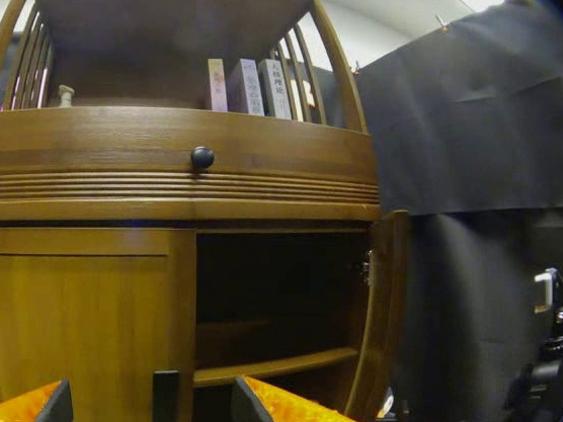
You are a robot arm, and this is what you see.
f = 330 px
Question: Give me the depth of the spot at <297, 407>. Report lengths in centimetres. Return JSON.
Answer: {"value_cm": 11.0}

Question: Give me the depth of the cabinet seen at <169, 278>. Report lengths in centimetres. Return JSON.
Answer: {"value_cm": 32.1}

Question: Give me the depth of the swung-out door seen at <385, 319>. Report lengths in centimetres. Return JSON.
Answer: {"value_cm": 42.3}

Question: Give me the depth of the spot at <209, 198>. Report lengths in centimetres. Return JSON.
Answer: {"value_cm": 34.0}

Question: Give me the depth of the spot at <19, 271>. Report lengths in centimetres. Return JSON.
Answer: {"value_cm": 23.9}

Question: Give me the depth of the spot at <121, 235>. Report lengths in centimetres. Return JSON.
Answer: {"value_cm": 29.5}

